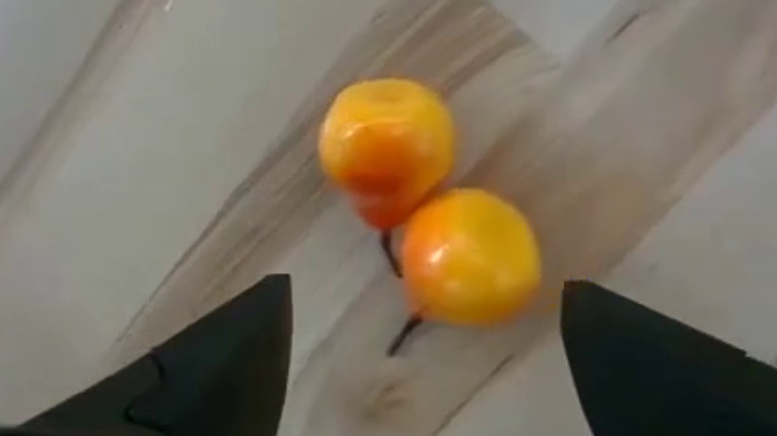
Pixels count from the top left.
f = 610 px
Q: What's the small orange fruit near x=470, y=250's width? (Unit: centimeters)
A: Approximately 2.9 cm.
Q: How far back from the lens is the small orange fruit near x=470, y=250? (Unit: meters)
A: 0.128 m from the camera.
